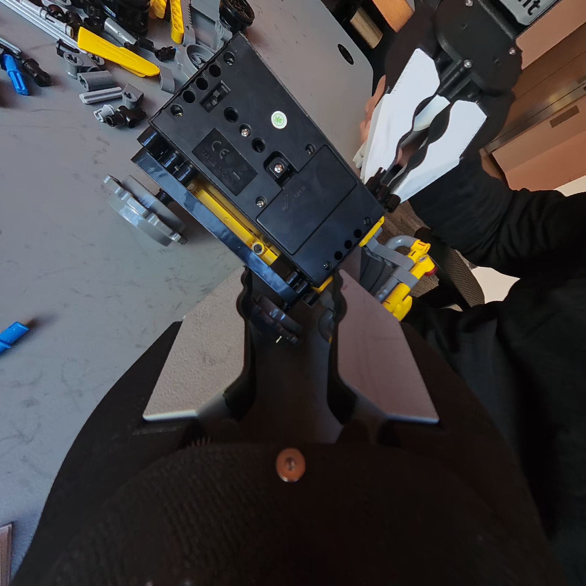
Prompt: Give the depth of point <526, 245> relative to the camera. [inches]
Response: 13.5

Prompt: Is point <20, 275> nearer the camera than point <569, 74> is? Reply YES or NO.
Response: YES.

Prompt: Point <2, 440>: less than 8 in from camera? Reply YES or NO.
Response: YES.

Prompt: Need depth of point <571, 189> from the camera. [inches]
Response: 82.5

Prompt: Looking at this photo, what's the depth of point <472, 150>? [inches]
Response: 6.4

